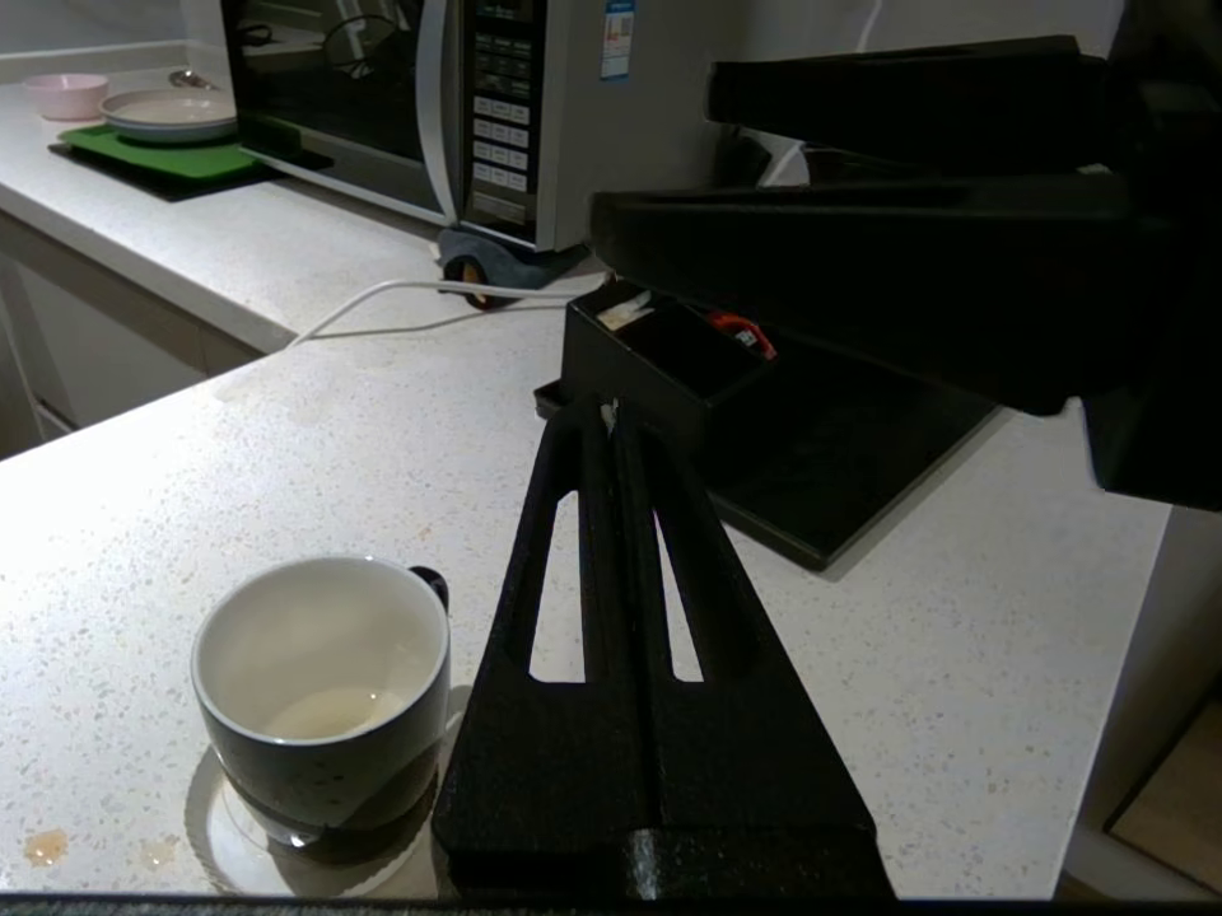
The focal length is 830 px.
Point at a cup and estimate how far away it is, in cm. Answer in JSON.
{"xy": [322, 644], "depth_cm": 33.7}
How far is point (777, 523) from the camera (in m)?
0.508
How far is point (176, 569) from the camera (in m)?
0.458
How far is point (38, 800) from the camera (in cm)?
34.4
